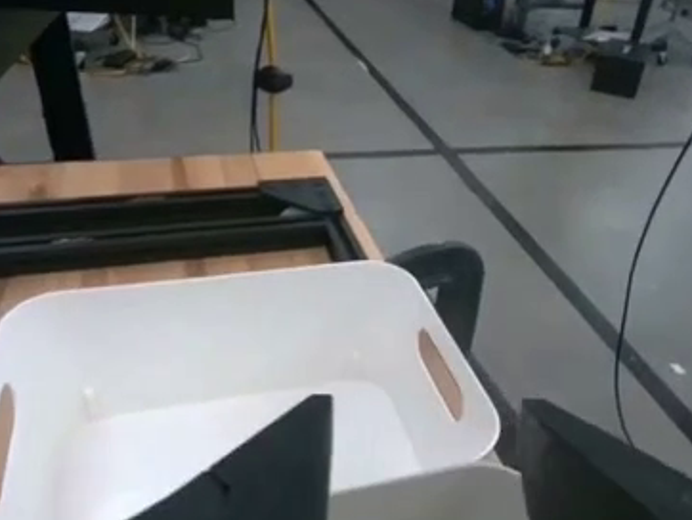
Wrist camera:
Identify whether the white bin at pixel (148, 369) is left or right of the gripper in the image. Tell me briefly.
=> Confirmed: left.
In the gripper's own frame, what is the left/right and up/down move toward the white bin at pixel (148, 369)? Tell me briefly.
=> Go 129 mm left and 86 mm down.
